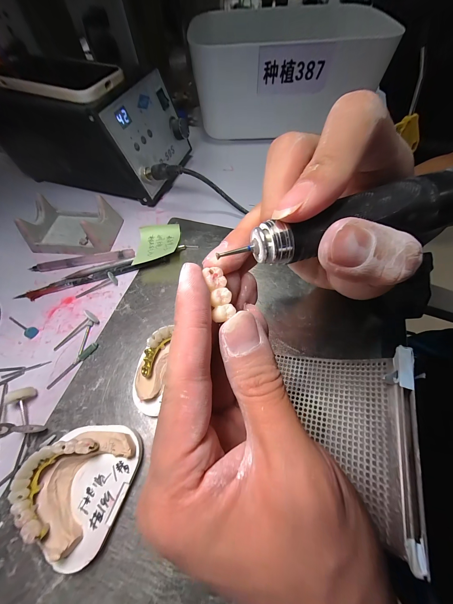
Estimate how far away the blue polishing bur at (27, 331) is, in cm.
23.2
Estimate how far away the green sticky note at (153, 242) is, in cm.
27.6
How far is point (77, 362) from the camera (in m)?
0.209
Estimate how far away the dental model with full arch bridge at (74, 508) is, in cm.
15.5
